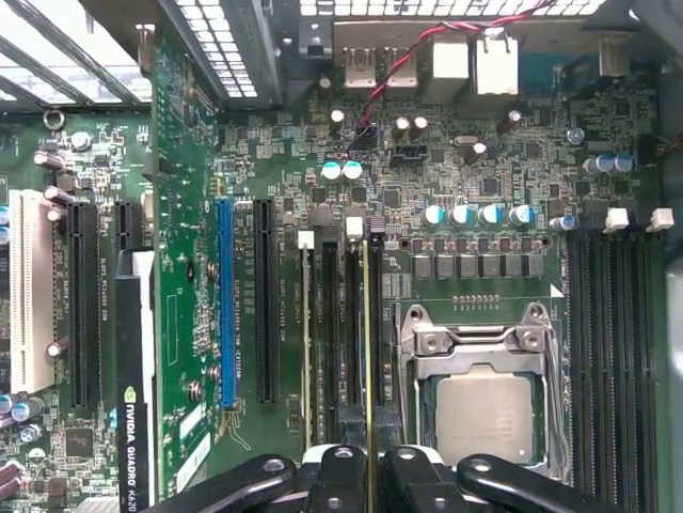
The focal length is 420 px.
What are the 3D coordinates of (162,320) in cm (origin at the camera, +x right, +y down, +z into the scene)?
(-5.2, 1.7, 12.3)

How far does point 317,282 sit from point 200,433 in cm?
7.7

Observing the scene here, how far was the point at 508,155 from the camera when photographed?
0.197 meters

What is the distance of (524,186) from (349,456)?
146 mm

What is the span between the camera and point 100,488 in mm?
190

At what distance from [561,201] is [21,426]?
0.267 metres

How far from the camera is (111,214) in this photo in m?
0.192

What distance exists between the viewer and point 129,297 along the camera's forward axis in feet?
0.404

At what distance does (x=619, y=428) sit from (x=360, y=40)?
0.208 meters

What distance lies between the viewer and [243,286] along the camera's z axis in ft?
0.633

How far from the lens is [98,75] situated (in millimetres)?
160

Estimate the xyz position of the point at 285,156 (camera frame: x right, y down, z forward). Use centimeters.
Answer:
(-2.5, -4.9, 19.4)

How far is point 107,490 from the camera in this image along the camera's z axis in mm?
190

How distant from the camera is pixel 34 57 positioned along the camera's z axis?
14.7 centimetres
